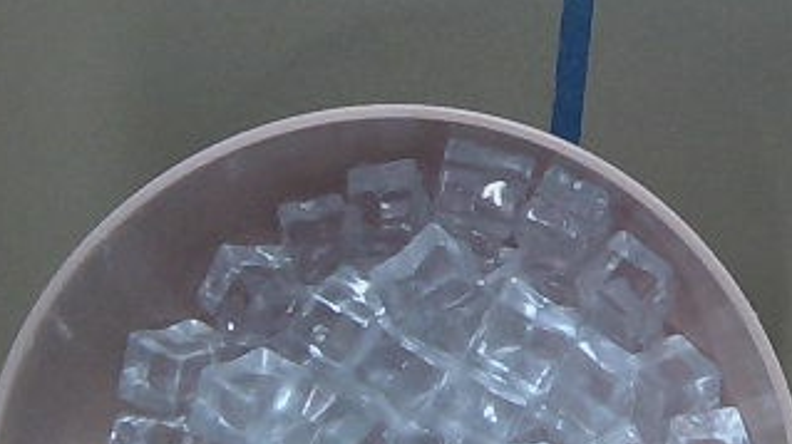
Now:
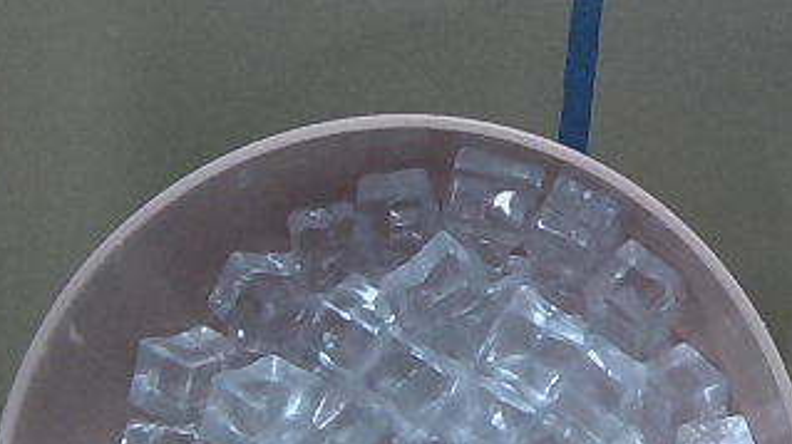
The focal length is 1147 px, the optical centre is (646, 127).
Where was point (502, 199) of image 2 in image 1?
[493, 190]
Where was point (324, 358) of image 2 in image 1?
[314, 351]
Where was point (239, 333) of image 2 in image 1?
[229, 326]
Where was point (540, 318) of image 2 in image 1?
[531, 310]
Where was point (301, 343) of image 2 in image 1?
[292, 336]
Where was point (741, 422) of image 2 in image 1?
[733, 414]
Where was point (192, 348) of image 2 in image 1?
[182, 341]
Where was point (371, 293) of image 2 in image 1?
[361, 286]
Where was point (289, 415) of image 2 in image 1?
[279, 408]
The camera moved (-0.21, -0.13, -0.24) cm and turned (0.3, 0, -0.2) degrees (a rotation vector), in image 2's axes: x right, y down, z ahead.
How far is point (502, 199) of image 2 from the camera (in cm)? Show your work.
In image 1: (493, 190)
Lens distortion: small
With the camera's turn undone = (493, 190) rotated by (-0.3, 0, 0.2) degrees = (493, 195)
Shift in x = 493 - 502 = -9 px, too small to triangulate
Depth by eye ≈ 31.7 cm
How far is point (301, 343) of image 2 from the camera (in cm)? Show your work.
In image 1: (292, 336)
Lens distortion: small
With the camera's turn undone = (292, 336) rotated by (-0.3, 0, 0.2) degrees = (291, 341)
Shift in x = 291 - 301 = -10 px
Pixels from centre = 291 - 646 = -355 px
Depth = (focal length * move right - pixels from centre * move ahead) / shift = (1147 * (-0.21) - (-355) * (-0.24)) / (-10) = (-240.87 - 85.2) / (-10) = -326.07 / (-10) = 32.6 cm
